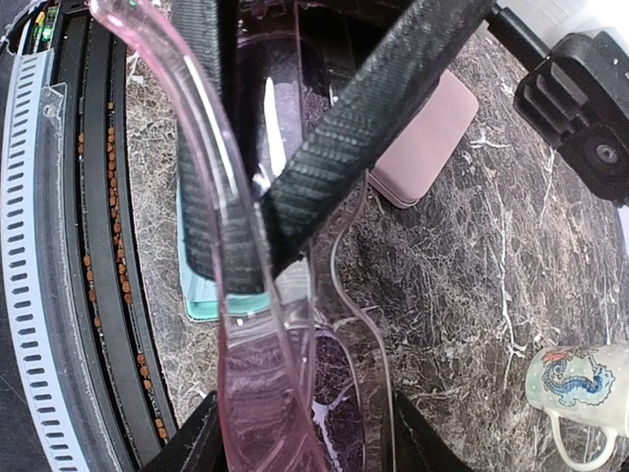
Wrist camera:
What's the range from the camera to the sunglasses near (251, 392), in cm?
6.9 centimetres or so.
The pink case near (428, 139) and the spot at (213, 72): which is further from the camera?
Farther: the pink case near (428, 139)
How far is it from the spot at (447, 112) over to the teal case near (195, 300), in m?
Close to 0.282 metres.
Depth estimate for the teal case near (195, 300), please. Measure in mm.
The camera is 230 millimetres from the teal case near (195, 300).
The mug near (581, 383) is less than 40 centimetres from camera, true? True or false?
true
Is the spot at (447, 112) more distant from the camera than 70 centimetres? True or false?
false
